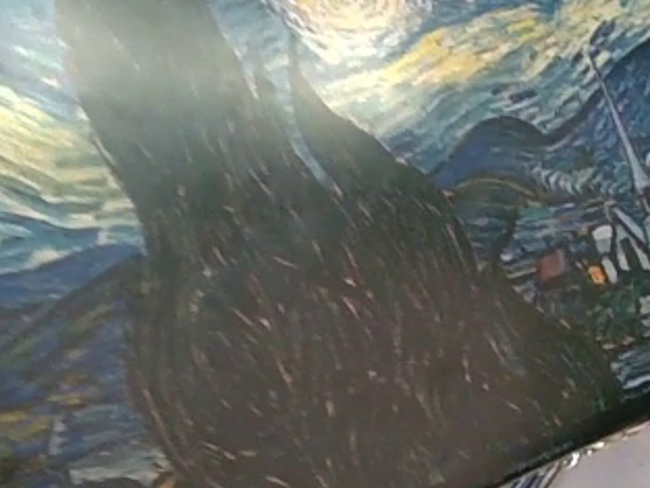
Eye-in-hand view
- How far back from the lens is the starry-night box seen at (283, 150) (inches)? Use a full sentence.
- The starry-night box seen at (283, 150) appears at a camera distance of 5.3 in.
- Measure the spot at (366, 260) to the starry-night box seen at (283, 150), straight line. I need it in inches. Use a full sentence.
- The distance from the spot at (366, 260) to the starry-night box seen at (283, 150) is 0.9 in.
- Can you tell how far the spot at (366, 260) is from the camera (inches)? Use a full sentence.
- The spot at (366, 260) is at a depth of 5.3 in.
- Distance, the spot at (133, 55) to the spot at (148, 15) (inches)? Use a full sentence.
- Going straight from the spot at (133, 55) to the spot at (148, 15) covers 0.3 in.
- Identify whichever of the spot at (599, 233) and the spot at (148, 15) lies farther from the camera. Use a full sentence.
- Of the spot at (599, 233) and the spot at (148, 15), the one farther from the camera is the spot at (599, 233).
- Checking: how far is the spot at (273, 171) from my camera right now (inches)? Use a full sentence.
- The spot at (273, 171) is at a depth of 5.2 in.
